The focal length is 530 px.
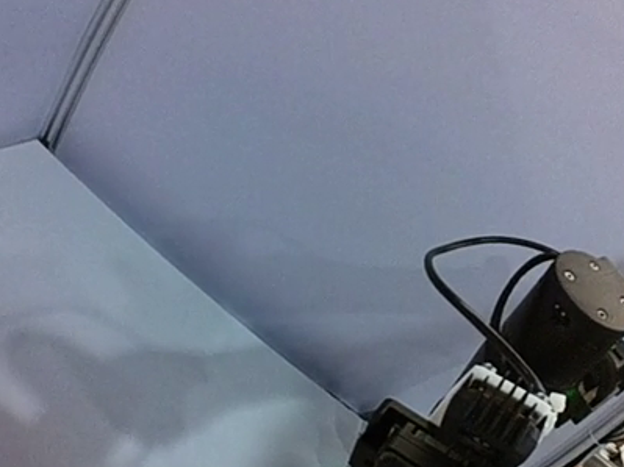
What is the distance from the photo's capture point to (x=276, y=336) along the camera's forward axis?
83.8 centimetres

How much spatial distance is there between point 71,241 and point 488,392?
652 mm

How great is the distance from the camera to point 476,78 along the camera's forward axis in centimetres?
64.7

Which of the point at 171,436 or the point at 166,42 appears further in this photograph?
the point at 166,42

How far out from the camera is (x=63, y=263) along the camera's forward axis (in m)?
0.654

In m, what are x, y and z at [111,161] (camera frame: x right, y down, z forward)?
(-0.332, -0.118, 0.837)

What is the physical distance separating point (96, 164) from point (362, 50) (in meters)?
0.480

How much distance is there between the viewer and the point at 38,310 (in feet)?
1.875

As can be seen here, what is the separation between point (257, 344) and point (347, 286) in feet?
0.526

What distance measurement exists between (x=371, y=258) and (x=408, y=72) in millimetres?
266

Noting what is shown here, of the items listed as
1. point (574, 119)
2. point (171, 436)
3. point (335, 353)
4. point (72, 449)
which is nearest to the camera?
point (72, 449)

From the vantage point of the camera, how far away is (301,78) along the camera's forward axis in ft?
2.337

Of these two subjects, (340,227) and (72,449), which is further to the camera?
(340,227)

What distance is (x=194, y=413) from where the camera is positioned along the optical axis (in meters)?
0.605

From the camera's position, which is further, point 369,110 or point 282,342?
point 282,342

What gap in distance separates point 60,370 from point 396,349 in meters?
0.481

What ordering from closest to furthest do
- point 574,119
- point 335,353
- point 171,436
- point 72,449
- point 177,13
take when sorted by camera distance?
1. point 72,449
2. point 171,436
3. point 574,119
4. point 177,13
5. point 335,353

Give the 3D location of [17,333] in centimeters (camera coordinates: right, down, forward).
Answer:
(-33.0, 11.1, 52.9)

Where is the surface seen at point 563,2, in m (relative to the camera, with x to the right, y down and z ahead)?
(0.320, -0.299, 0.586)

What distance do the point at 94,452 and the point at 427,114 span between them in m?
0.568

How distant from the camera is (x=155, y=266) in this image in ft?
2.526

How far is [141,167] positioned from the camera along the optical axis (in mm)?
822

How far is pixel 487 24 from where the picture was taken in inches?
24.54
